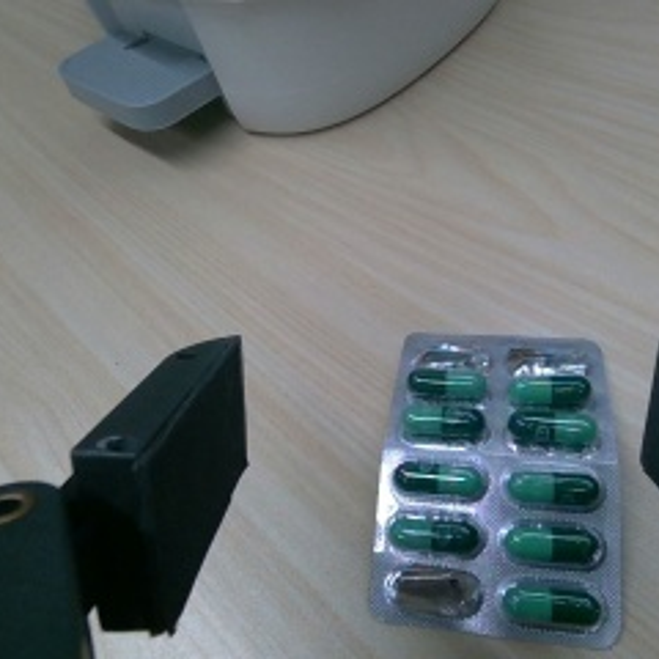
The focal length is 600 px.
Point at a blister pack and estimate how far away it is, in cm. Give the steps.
Location: (498, 512)
Edges: (381, 484), (619, 494)
Size in pixels = √((619 - 381)² + (494 - 484)²) = 238 px
Real size ≈ 5.5 cm
Distance from the camera = focal length · real size / size in pixels = 600 · 5.5 / 238 = 13.9 cm
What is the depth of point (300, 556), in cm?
14.7
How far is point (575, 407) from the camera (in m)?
0.151
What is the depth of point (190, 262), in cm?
21.0
